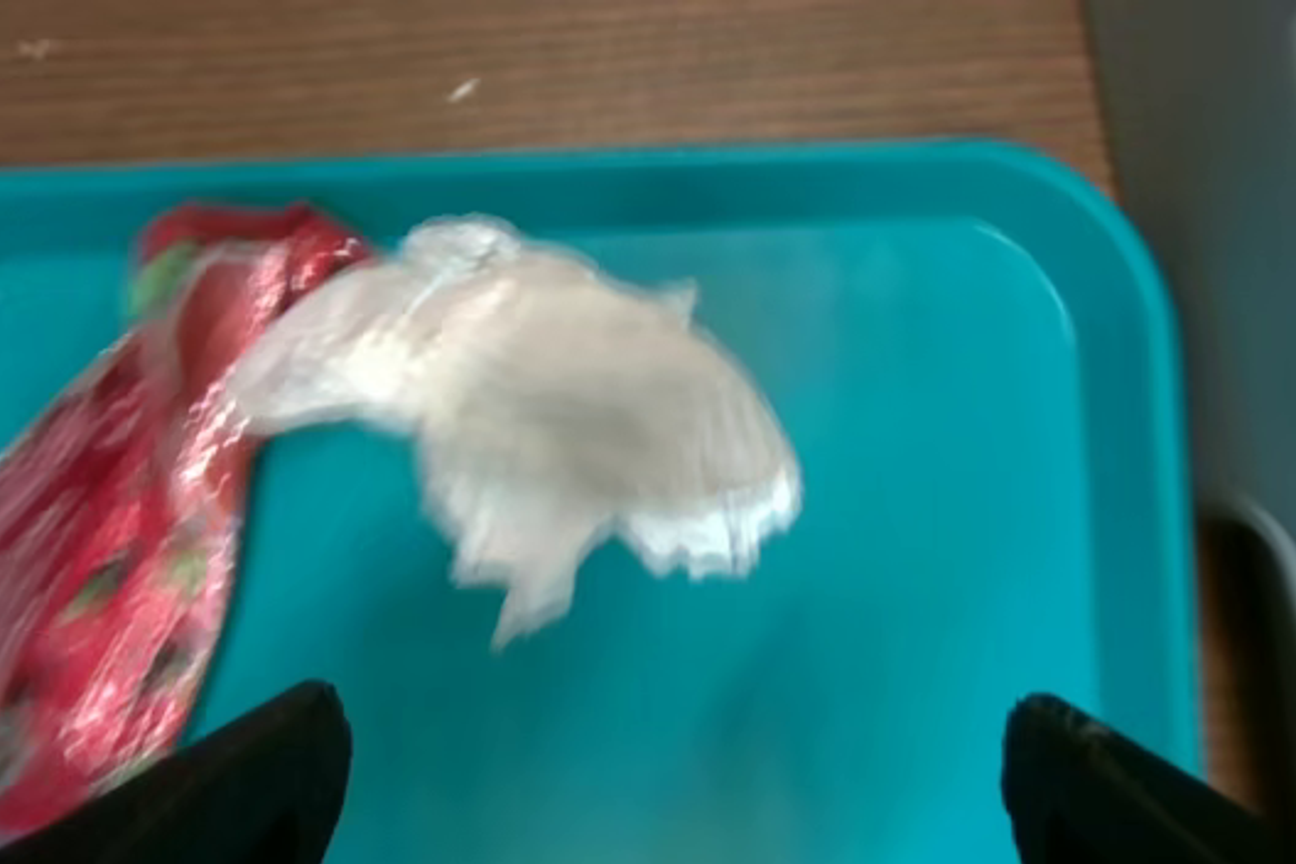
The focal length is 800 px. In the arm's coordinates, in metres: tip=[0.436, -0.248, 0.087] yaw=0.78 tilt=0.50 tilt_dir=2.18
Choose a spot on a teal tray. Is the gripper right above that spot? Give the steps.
Teal tray: at (740, 727)
Going straight down, the gripper lands at: (639, 605)
Gap right in the image ≈ 0.023 m
Gap up in the image ≈ -0.029 m
Image right, in the arm's axes = (cos(yaw), sin(yaw)) = (cos(0.78), sin(0.78)) = (0.711, 0.703)
Image up, in the arm's axes = (-sin(yaw), cos(yaw)) = (-0.703, 0.711)
Move = gap right × image right + gap up × image up = 0.023 × (0.711, 0.703) + (-0.029) × (-0.703, 0.711) = (0.037, -0.004) m
Goal = tip + move = (0.436, -0.248) + (0.037, -0.004) = (0.473, -0.252) m
Distance to move = √(0.037² + (-0.004)²) = 0.037 m
Lined up (within 0.02 m)? 0.037 ≥ 0.02, so no
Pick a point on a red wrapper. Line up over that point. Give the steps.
Red wrapper: at (79, 565)
Going straight down, the gripper lands at: (639, 605)
Gap right in the image ≈ -0.110 m
Gap up in the image ≈ 0.011 m
Image right, in the arm's axes = (cos(yaw), sin(yaw)) = (cos(0.78), sin(0.78)) = (0.711, 0.703)
Image up, in the arm's axes = (-sin(yaw), cos(yaw)) = (-0.703, 0.711)
Move = gap right × image right + gap up × image up = -0.110 × (0.711, 0.703) + 0.011 × (-0.703, 0.711) = (-0.086, -0.070) m
Goal = tip + move = (0.436, -0.248) + (-0.086, -0.070) = (0.350, -0.318) m
Distance to move = √((-0.086)² + (-0.070)²) = 0.111 m
Lined up already (within 0.02 m)? 0.111 ≥ 0.02, so no
